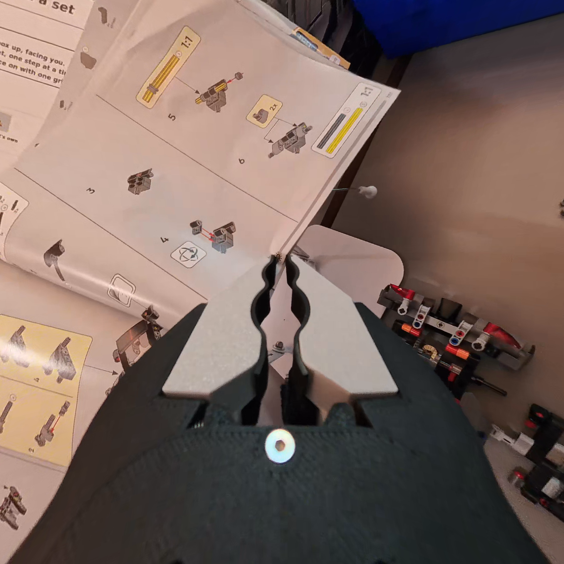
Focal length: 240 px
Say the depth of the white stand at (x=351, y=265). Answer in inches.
about 12.2 inches
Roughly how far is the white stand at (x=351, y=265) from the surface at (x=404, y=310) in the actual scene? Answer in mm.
about 105 millimetres
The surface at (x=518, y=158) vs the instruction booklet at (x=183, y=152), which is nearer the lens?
the instruction booklet at (x=183, y=152)
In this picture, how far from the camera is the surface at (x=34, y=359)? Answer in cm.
about 15.0 centimetres
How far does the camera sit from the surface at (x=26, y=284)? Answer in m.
about 0.160 metres
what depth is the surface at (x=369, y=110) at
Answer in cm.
about 16.3 centimetres
